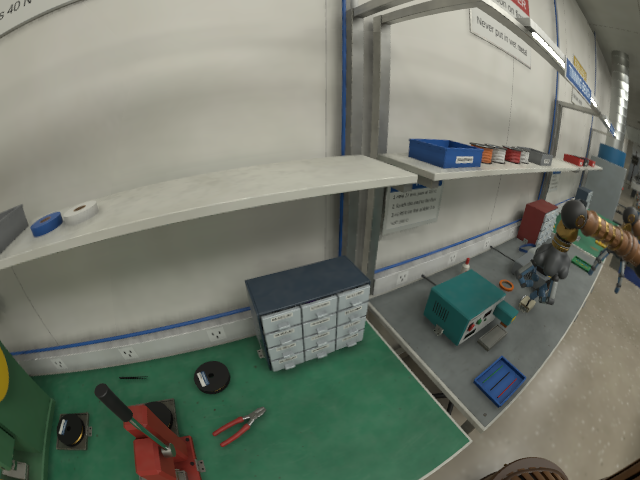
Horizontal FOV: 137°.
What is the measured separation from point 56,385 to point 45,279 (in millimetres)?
430

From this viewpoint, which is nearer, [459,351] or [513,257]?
[459,351]

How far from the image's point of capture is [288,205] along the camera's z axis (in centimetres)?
83.5

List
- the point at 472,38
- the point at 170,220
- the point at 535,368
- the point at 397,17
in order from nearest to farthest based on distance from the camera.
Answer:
the point at 170,220 → the point at 397,17 → the point at 535,368 → the point at 472,38

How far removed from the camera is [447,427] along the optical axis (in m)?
0.572

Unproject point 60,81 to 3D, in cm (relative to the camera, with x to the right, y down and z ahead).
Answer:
(-67.1, -41.0, 36.8)

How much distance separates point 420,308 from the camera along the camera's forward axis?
1.026 meters

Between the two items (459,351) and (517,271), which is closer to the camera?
(517,271)

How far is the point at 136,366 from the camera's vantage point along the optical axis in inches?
28.57

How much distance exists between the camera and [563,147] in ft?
5.470

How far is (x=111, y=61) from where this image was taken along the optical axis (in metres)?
0.422

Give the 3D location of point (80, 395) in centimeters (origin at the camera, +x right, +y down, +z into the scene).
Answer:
(-84.0, 54.5, 55.6)

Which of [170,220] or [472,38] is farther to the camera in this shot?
[472,38]

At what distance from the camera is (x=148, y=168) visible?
1.967 feet

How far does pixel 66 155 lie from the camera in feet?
1.524

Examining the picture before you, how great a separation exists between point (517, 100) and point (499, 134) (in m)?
0.293

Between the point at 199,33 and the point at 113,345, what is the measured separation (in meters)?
1.011

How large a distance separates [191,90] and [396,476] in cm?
111.0

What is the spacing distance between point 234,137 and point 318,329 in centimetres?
58.9

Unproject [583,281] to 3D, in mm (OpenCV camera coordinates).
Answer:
(1619, 255, 1067)

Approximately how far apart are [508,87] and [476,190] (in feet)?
2.051

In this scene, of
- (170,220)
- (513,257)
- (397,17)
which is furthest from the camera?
(513,257)

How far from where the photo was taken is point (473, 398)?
640mm
